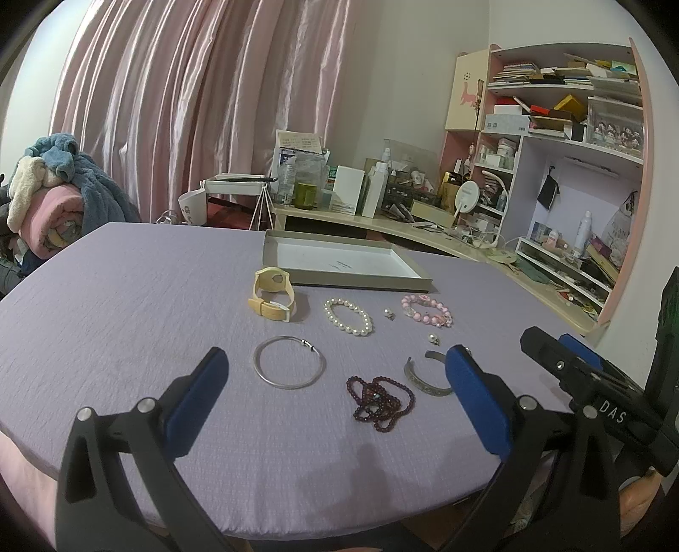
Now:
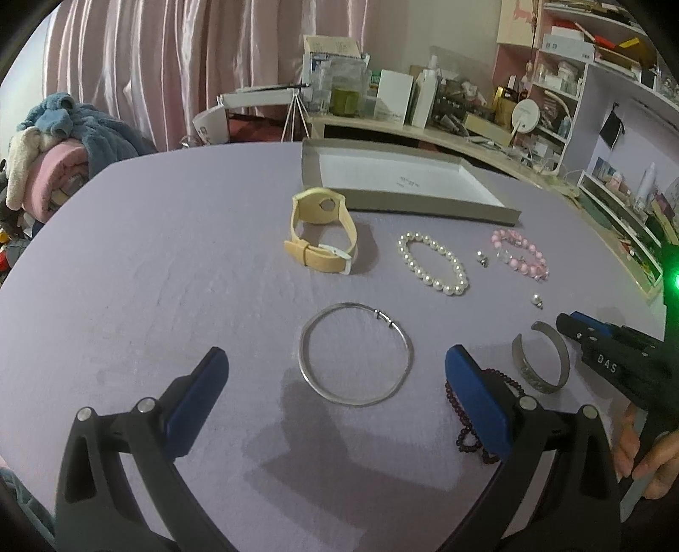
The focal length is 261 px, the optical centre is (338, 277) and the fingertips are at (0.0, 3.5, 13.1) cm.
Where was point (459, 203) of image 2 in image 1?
[380, 278]
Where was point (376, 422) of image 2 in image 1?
[297, 399]
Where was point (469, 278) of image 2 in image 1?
[375, 326]
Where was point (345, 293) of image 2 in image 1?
[284, 331]
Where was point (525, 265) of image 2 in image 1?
[427, 317]
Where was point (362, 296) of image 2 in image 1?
[295, 333]
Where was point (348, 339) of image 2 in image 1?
[283, 355]
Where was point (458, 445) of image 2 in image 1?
[355, 416]
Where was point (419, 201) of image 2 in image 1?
[348, 278]
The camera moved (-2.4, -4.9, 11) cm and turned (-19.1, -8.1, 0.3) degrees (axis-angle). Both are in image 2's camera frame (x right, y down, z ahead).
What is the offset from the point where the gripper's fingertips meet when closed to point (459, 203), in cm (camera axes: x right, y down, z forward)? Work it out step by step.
In image 1: (380, 278)
Lens distortion: too large to triangulate
Depth ≈ 27.6 cm
Right of the camera ≈ 14.3 cm
Down from the camera ≈ -8.8 cm
Offset = (right, down, depth) − fingertips = (14.3, -8.8, 27.6) − (0.0, 3.5, 13.1) = (14.3, -12.3, 14.5) cm
Between the fingers? no
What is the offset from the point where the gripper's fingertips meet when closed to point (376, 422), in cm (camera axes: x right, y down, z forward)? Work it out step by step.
In image 1: (297, 399)
Lens distortion: significant, but it mostly cancels in the depth
Corrected for the turn = (297, 399) rotated by (19.1, 8.1, -0.3) degrees = (337, 303)
Parallax in y = 303 − 422 = -119 px
Pixels from centre = 303 − 277 = 26 px
Depth = (focal length × move down − pixels from centre × move ahead) / parallax = (261 × (-4.9) − 26 × 11) / (-119) = (-1278.9 − 286) / (-119) = -1564.9 / (-119) = 13.2 cm
Right of the camera ≈ 2.2 cm
Down from the camera ≈ 8.3 cm
Offset = (right, down, depth) − fingertips = (2.2, 8.3, 13.2) − (0.0, 3.5, 13.1) = (2.2, 4.8, 0.1) cm
Between the fingers? no
